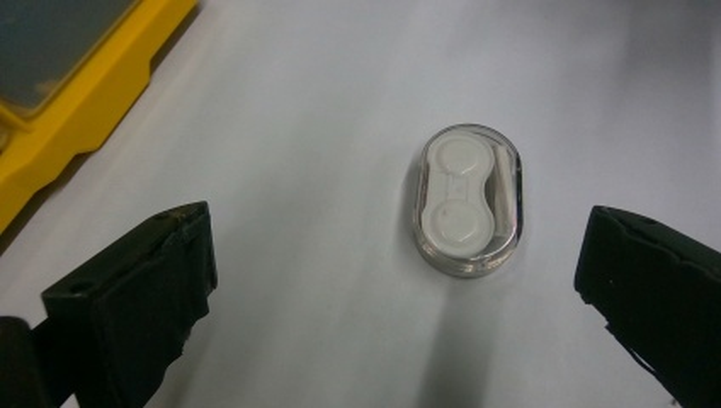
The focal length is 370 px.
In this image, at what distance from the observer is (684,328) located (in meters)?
0.065

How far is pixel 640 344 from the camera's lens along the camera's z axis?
0.241 feet

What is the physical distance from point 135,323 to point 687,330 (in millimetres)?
96

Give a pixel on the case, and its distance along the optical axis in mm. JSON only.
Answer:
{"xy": [468, 199], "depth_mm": 143}

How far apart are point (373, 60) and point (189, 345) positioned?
0.546ft

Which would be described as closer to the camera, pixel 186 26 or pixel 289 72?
pixel 289 72

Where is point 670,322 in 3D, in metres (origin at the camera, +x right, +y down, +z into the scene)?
(0.057, 0.022, 0.067)

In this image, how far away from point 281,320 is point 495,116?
138 mm

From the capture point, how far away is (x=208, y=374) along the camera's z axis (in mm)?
137

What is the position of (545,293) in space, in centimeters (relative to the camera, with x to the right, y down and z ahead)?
(7.1, 3.4, 14.2)

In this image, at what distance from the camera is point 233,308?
0.148 metres

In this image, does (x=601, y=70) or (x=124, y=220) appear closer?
(x=124, y=220)

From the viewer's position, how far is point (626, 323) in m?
0.076

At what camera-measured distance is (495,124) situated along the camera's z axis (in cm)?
18.0

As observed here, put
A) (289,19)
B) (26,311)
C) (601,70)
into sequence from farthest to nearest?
(289,19) → (601,70) → (26,311)

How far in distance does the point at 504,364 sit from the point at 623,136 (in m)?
0.121

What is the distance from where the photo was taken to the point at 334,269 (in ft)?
0.500

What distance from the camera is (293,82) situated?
20.2 cm
